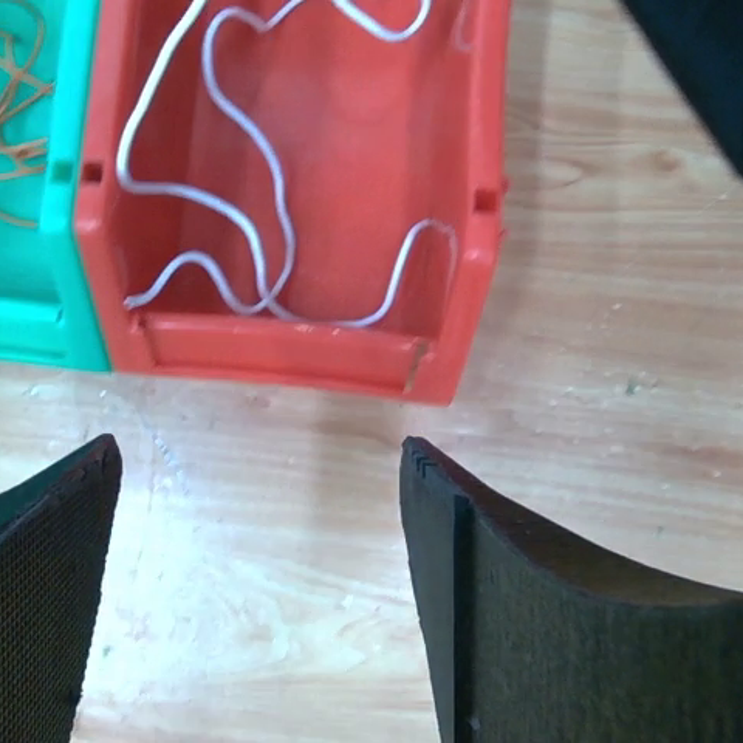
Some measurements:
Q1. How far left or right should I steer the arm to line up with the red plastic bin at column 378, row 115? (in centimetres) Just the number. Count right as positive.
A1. +4.1

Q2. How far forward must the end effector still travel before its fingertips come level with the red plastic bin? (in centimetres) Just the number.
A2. 16.7

